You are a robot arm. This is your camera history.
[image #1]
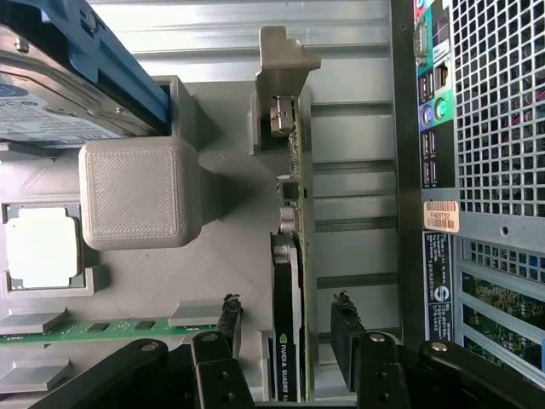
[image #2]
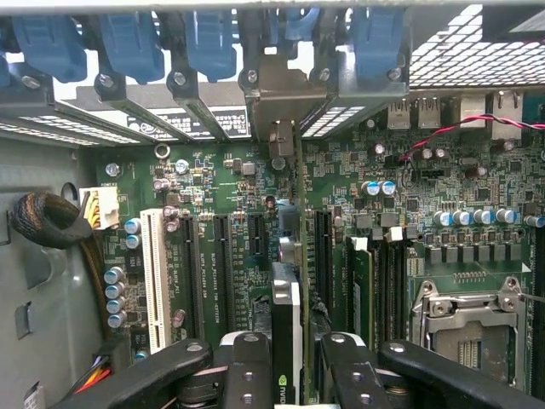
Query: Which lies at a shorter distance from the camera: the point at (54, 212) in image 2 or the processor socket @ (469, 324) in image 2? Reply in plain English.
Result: The point at (54, 212) in image 2 is nearer the lens.
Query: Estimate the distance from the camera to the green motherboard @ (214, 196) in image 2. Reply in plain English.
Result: Approximately 20.5 centimetres.
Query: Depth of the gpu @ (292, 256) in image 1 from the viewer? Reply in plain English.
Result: It's about 15.3 centimetres away.
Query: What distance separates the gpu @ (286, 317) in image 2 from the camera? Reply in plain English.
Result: The camera is 13.2 centimetres from the gpu @ (286, 317) in image 2.
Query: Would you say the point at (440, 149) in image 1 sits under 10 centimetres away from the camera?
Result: No
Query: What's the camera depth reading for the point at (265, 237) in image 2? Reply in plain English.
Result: The depth is 20.6 centimetres.
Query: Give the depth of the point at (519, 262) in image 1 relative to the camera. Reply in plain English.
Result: About 16.0 centimetres.
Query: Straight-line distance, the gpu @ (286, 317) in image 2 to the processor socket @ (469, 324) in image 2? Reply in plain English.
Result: 15.1 centimetres or so.
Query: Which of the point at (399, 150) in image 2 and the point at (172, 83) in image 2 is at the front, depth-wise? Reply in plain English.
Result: Pretty sure it's the point at (172, 83) in image 2.
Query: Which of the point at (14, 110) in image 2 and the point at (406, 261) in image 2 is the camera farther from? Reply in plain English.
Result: Farther: the point at (406, 261) in image 2
